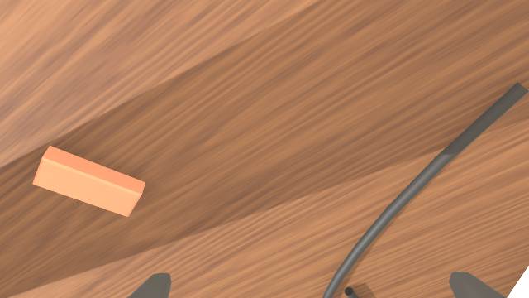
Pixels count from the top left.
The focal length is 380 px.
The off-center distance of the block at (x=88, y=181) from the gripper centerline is 92 mm left.
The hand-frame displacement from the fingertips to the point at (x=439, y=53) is 62 mm right, 28 mm up and 96 mm forward.
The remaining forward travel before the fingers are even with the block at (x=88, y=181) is 88 mm.
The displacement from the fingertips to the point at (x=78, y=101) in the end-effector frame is 90 mm left, 9 mm up and 92 mm forward.
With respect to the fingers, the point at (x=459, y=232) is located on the right.
